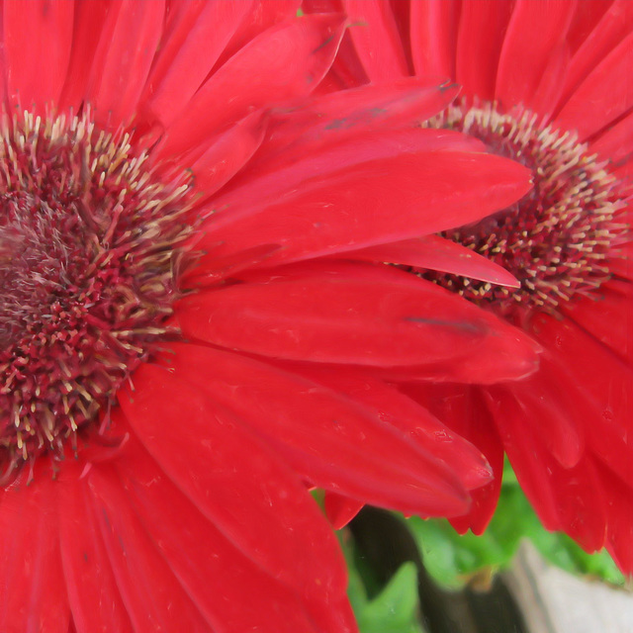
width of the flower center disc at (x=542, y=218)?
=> about 2.2 centimeters
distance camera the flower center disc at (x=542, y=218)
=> about 11.3 centimeters
